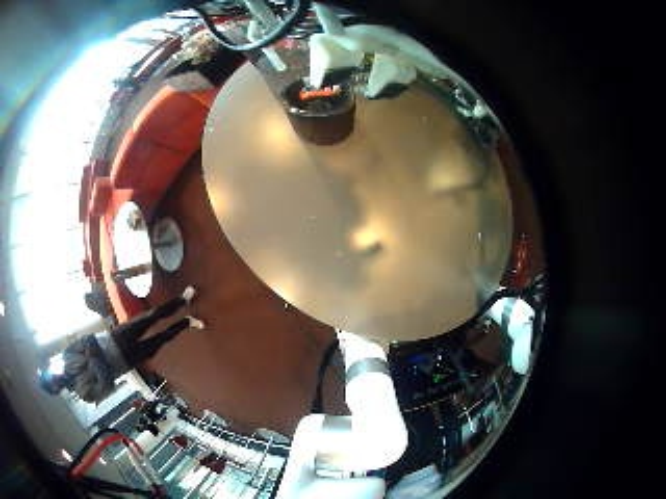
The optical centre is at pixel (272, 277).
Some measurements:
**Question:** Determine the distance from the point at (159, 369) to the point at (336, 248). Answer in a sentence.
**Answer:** The estimated distance from the point at (336, 248) to the point at (159, 369) is 437 cm.

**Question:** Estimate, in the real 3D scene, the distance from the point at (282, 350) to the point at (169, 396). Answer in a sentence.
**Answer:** From the point at (282, 350) to the point at (169, 396) it is 438 cm.

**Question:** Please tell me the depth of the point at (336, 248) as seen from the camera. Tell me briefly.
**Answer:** The point at (336, 248) sits 27 cm from the camera.

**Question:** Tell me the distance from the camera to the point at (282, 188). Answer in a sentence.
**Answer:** The point at (282, 188) lies at roughly 27 cm from the camera.

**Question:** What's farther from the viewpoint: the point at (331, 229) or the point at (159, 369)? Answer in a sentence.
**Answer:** Out of the point at (331, 229) and the point at (159, 369), the one further from the camera is the point at (159, 369).

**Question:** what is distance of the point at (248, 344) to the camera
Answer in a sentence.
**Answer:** From the lens, the point at (248, 344) is about 149 cm away.

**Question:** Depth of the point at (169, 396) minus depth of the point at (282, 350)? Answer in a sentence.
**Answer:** The range offset of the point at (169, 396) beyond the point at (282, 350) is 181 cm.

